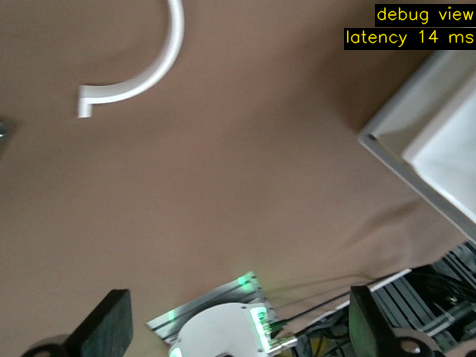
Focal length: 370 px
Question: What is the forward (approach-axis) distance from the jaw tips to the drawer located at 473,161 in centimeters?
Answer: ~26.1 centimetres

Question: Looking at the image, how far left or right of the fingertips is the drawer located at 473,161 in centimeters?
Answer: Right: 24.8 centimetres

